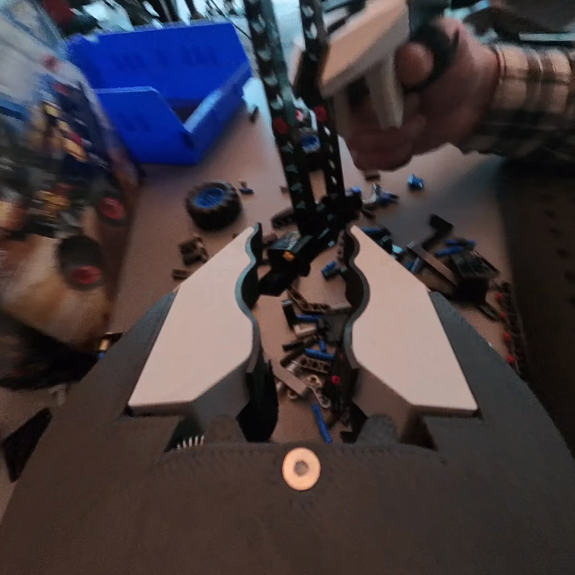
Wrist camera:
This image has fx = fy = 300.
Find the depth of the surface at (91, 212). -> It's 10.9 inches away.
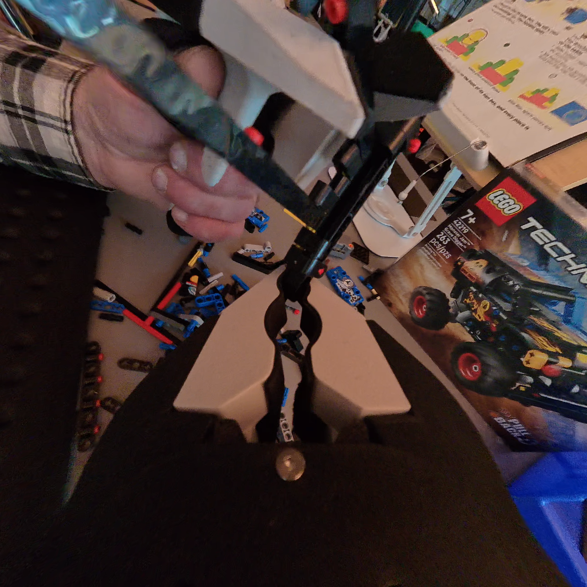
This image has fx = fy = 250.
Find the depth of the surface at (34, 279). -> It's 6.8 inches away.
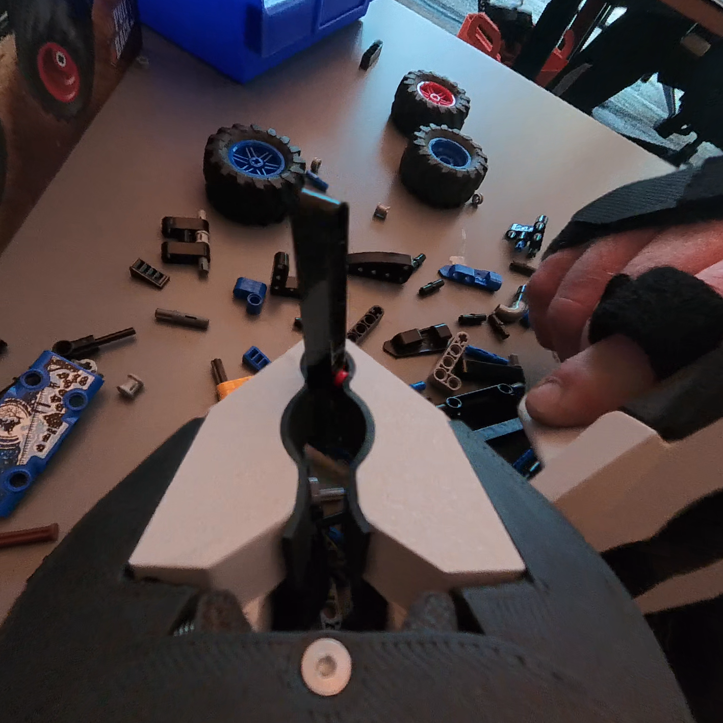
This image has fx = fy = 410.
Find the depth of the surface at (11, 257). -> It's 7.0 inches away.
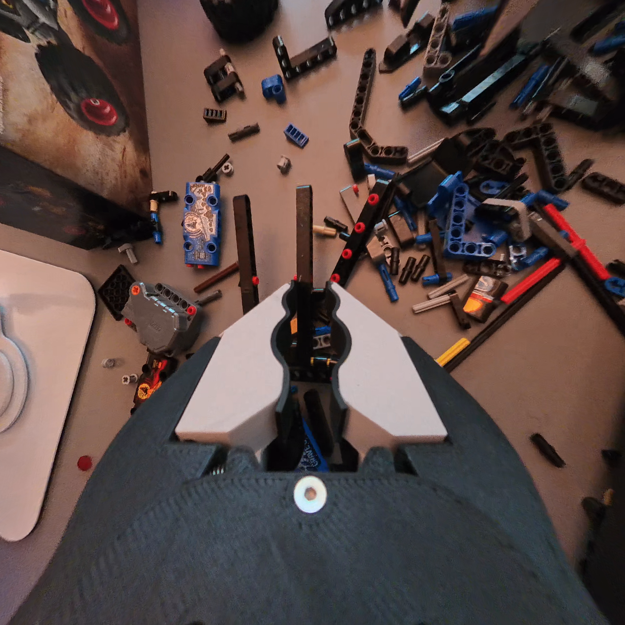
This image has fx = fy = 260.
Find the depth of the surface at (485, 20). -> It's 6.0 inches away.
